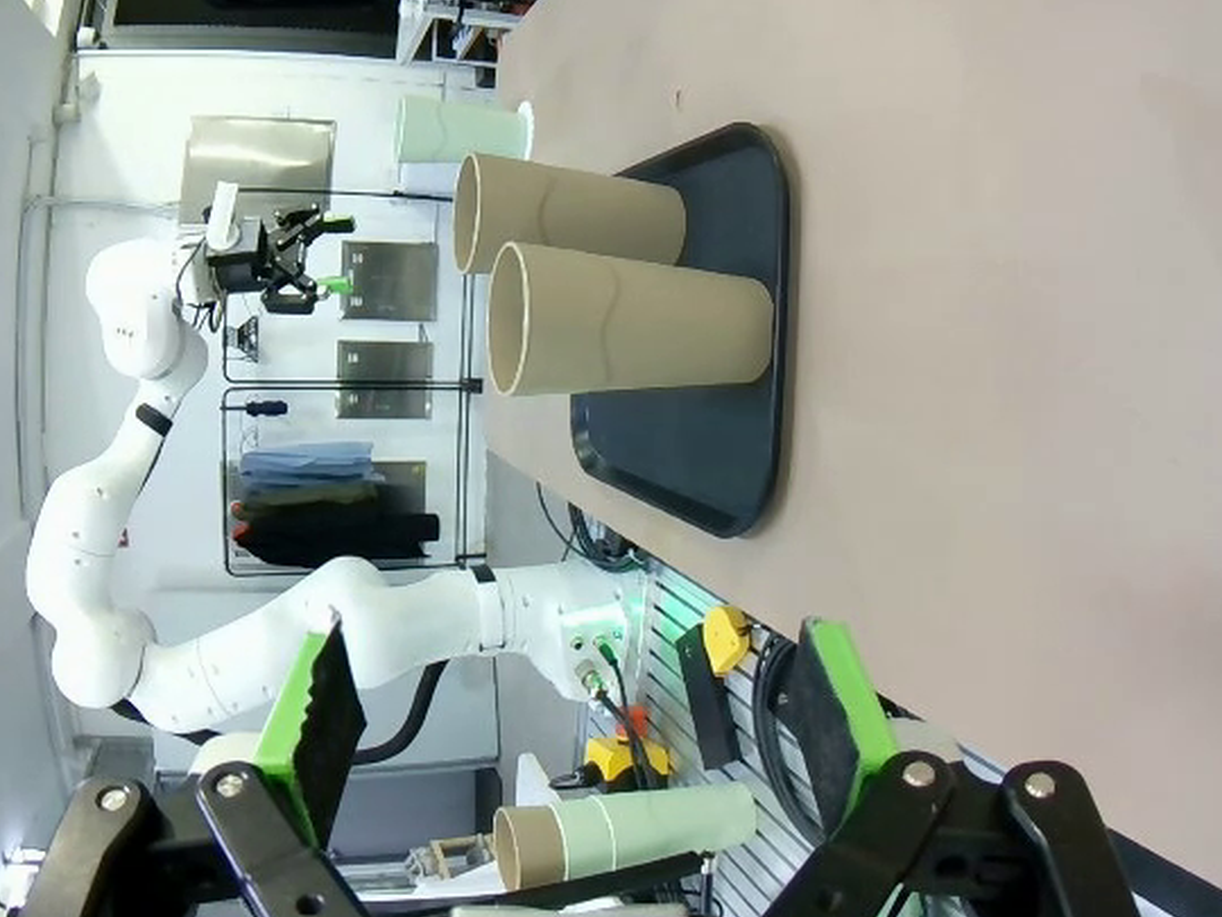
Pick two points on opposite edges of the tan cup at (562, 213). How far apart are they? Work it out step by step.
True span ≈ 16.9 cm
Edges: (455, 213), (684, 213)
Span in pixels = 684 − 455 = 229 px
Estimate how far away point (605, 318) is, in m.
0.432
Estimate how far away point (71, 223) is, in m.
3.840
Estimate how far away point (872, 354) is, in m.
0.397
